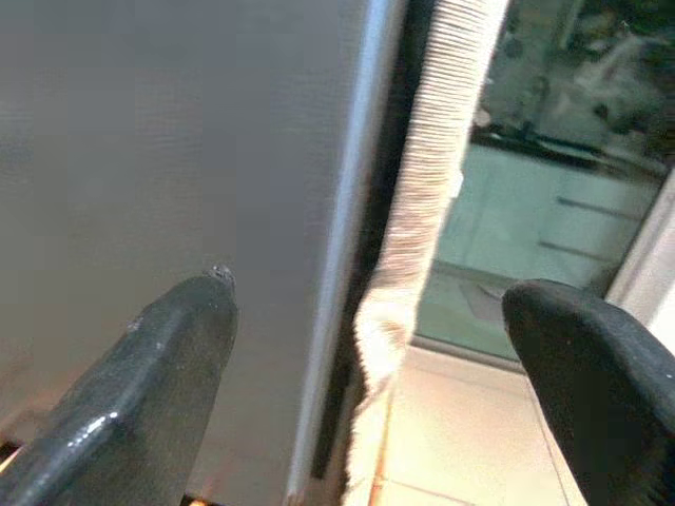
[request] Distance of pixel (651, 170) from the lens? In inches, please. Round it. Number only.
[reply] 41
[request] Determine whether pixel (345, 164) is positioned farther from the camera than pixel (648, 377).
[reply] Yes.
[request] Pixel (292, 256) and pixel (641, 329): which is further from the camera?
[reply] pixel (292, 256)
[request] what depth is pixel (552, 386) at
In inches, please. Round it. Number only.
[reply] 3
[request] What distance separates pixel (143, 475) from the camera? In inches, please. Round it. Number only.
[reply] 2
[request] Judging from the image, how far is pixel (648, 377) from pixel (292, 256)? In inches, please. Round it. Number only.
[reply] 4
